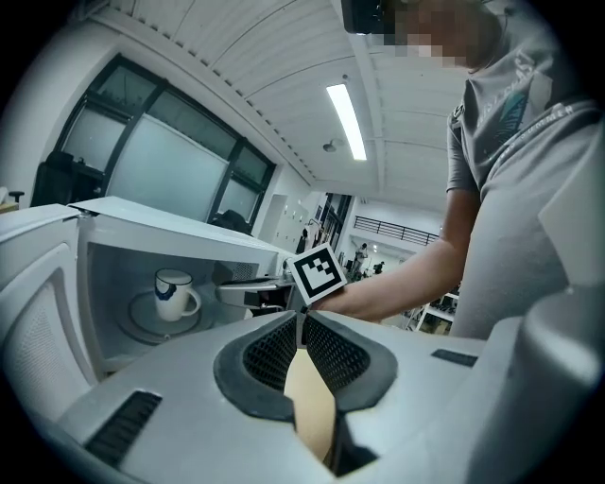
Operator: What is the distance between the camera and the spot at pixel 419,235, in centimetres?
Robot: Its depth is about 447.7 cm.
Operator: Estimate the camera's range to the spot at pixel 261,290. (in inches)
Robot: Approximately 7.3 in.
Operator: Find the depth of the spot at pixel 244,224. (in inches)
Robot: Estimated at 54.6 in.
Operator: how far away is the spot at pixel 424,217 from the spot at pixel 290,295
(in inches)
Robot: approx 248.4 in
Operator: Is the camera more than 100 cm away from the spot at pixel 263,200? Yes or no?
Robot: yes
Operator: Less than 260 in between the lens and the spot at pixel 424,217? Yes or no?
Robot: yes
